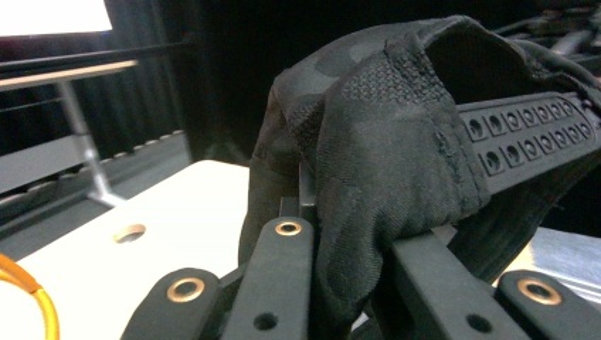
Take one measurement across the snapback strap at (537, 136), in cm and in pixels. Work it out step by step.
True span: about 2.5 cm
Edge pixels: (521, 96), (550, 169)
Span in pixels = sqrt((550 - 521)^2 + (169 - 96)^2) = 79 px
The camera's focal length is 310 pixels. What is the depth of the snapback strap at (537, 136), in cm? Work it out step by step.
Depth = focal length * true span / span in pixels = 310 * 2.5 / 79 = 9.8 cm
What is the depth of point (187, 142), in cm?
161.6
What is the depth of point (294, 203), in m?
0.095
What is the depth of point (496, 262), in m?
0.140
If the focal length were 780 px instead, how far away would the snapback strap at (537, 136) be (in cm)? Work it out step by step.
Depth = focal length * true span / span in pixels = 780 * 2.5 / 79 = 24.7 cm
